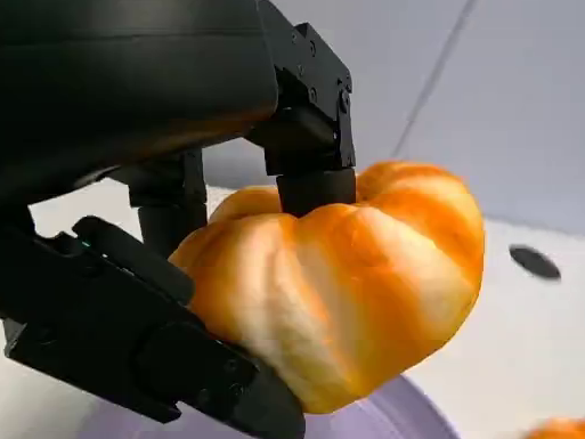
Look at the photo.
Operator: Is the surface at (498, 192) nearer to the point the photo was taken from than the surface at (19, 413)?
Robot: No
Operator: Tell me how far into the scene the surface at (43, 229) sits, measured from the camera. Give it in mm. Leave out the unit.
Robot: 319
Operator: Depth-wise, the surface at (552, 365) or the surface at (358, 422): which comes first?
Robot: surface at (358, 422)
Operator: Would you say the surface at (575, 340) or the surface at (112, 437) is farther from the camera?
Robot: surface at (575, 340)
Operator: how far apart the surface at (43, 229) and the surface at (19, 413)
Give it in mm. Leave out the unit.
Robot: 145
